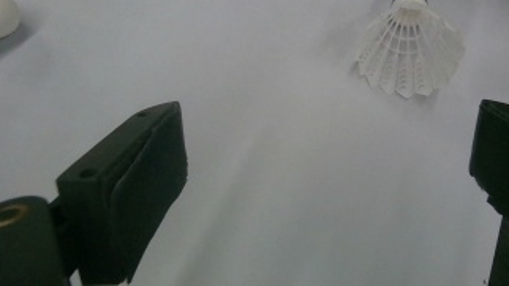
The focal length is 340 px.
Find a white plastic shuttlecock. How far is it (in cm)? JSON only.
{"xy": [411, 52], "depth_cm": 24.8}
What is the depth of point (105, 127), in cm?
17.5
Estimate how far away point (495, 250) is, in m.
0.202
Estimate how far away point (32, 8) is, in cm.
19.1
